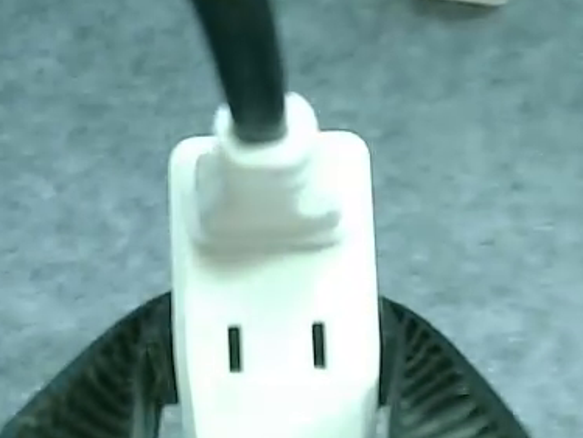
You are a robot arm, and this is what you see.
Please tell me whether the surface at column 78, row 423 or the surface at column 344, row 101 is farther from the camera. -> the surface at column 344, row 101
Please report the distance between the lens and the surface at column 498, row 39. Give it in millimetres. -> 199mm
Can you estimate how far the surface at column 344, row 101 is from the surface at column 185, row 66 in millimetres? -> 46mm
